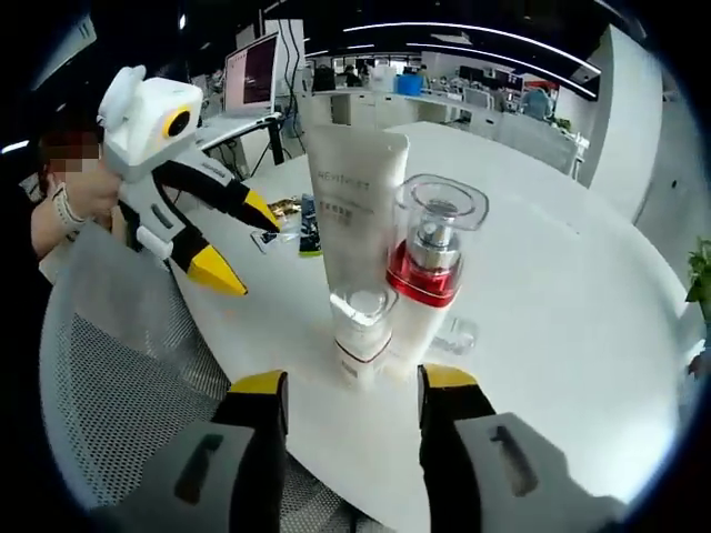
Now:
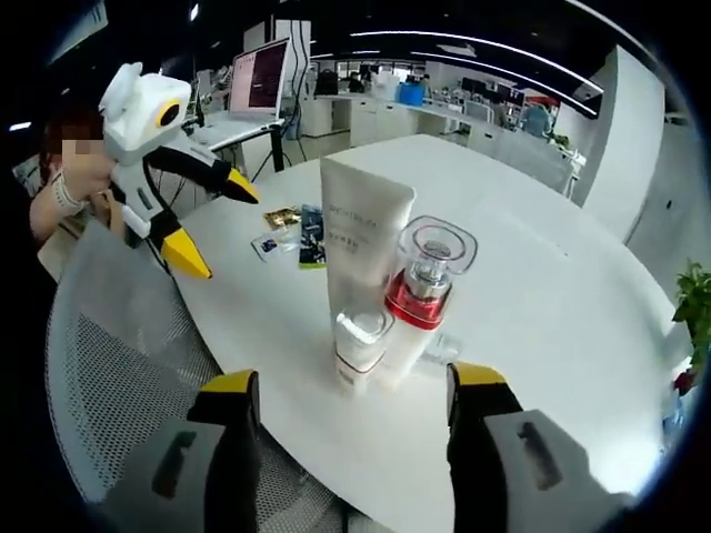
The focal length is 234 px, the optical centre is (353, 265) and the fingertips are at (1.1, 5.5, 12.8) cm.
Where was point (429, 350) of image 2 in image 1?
[441, 335]
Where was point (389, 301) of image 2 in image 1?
[391, 275]
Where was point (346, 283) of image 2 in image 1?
[340, 258]
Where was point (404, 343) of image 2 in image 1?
[412, 325]
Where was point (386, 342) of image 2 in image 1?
[390, 325]
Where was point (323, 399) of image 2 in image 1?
[329, 395]
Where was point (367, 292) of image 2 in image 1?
[364, 267]
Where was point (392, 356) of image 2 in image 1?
[400, 343]
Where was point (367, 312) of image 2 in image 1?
[366, 290]
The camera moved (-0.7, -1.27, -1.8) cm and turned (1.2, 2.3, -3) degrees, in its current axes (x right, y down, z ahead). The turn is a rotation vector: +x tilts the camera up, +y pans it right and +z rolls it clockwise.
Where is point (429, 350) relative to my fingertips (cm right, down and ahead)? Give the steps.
Match in image 1: (441, 335)
Lens distortion: small
Without the rotation = (441, 335) rotated by (-1.2, -2.3, 3) degrees = (427, 344)
Parallax in y = 344 - 350 = -6 px, too small to triangulate
Depth by eye ~ 23.3 cm
Right of the camera ~ 8.2 cm
Down from the camera ~ 9.3 cm
From the fingertips = (right, down, depth) - fingertips = (8.2, 9.3, 23.3) - (1.1, 5.5, 12.8) = (7.1, 3.8, 10.5) cm
Would the fingertips close on that exact spot? no
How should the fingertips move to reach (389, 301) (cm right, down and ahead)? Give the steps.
Match in image 1: (391, 275)
Lens distortion: small
Without the rotation = (391, 275) rotated by (-1.2, -2.3, 3) degrees = (381, 282)
Parallax in y = 282 - 301 = -19 px
Pixels from centre = 282 - 265 = 17 px
Depth = (focal length * move down - pixels from centre * move ahead) / parallax = (234 * (-1.27) - 17 * (-1.8)) / (-19) = (-297.18 - (-30.6)) / (-19) = -266.58 / (-19) = 14.0 cm
Right of the camera = (x - centre x) * depth / focal length = (389 - 353) * 14.0 / 234 = 2.2 cm
Down from the camera = (y - centre y) * depth / focal length = (301 - 265) * 14.0 / 234 = 2.2 cm
From the fingertips = (right, down, depth) - fingertips = (2.2, 2.2, 14.0) - (1.1, 5.5, 12.8) = (1.1, -3.3, 1.2) cm
Would the fingertips close on that exact spot? no
